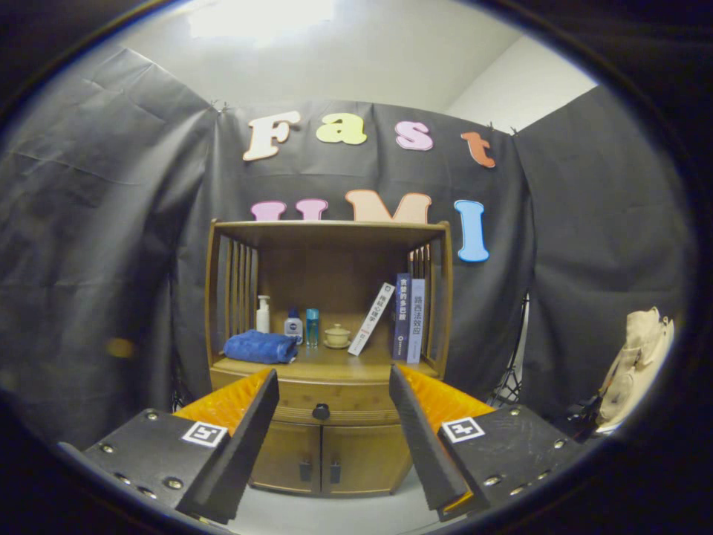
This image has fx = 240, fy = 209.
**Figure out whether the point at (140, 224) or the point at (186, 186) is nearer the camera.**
point at (140, 224)

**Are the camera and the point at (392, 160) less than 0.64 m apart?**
nope

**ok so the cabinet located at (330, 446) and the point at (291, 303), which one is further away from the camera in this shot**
point at (291, 303)

